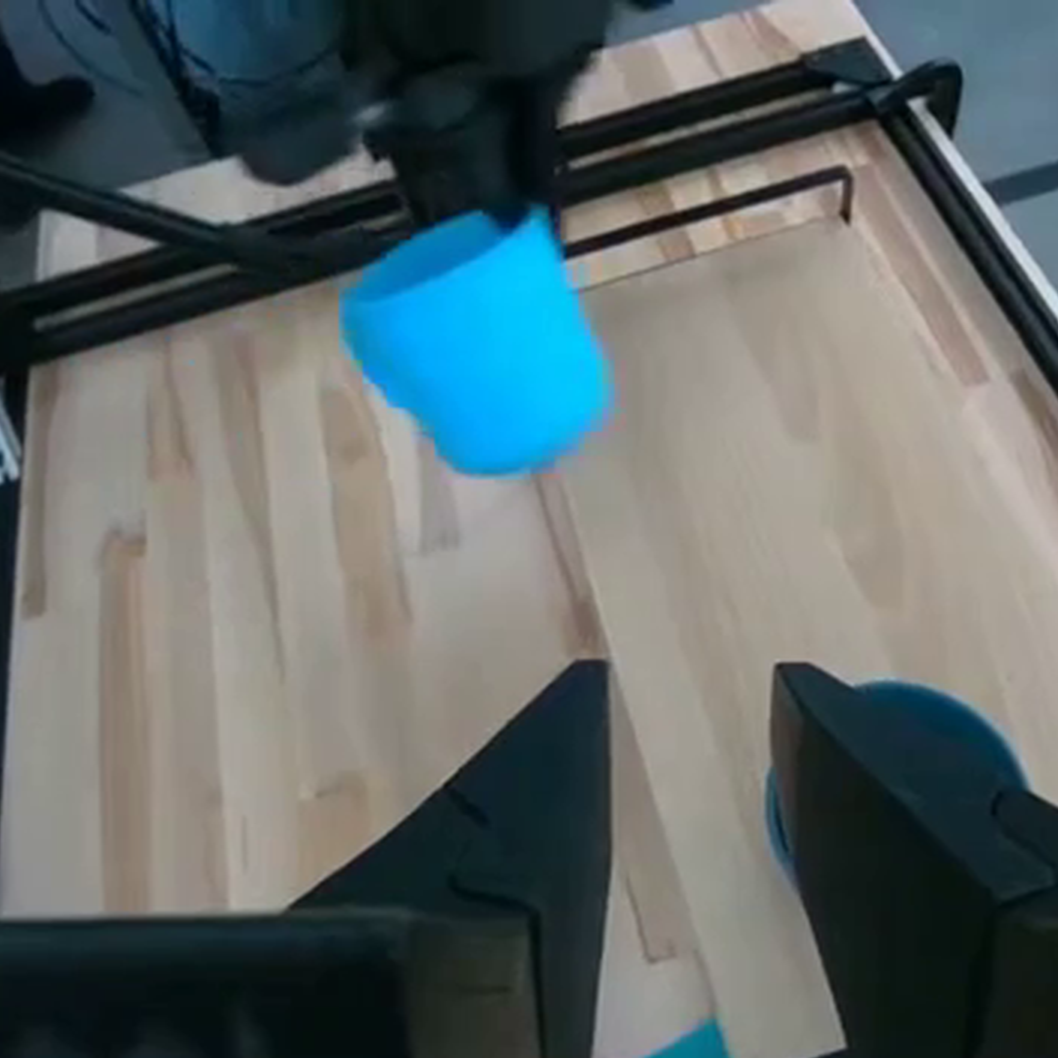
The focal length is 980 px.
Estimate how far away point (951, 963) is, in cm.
6.7
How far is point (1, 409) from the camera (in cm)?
73.7
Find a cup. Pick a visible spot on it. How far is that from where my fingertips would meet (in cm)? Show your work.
Where the fingertips would meet: pixel (719, 706), depth ≈ 10.9 cm
Cup: pixel (463, 325), depth ≈ 37.6 cm
Forward = object depth − fingertip depth = 37.6 − 10.9 = 26.7 cm
Right of the fingertips ≈ -7.3 cm
Down from the fingertips ≈ -10.1 cm
Total distance = √(forward² + right² + down²) = √(26.7² + (-7.3)² + (-10.1)²) = 29.5 cm
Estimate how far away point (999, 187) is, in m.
1.908
